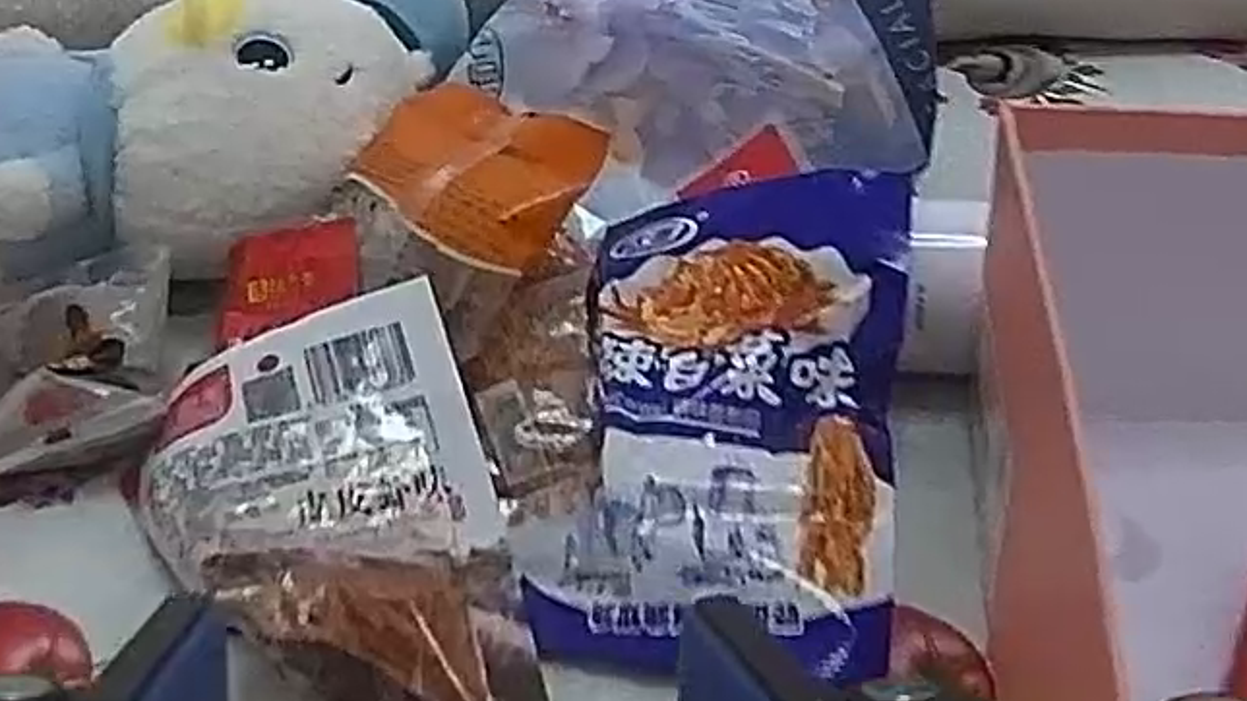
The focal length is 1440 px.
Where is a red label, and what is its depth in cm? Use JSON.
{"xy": [293, 270], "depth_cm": 49.3}
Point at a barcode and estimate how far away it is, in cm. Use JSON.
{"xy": [357, 366], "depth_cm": 45.9}
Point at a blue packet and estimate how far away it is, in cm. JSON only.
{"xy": [744, 314], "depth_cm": 44.8}
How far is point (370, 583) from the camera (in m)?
0.39
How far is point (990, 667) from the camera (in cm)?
36.9
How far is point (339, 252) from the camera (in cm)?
48.9
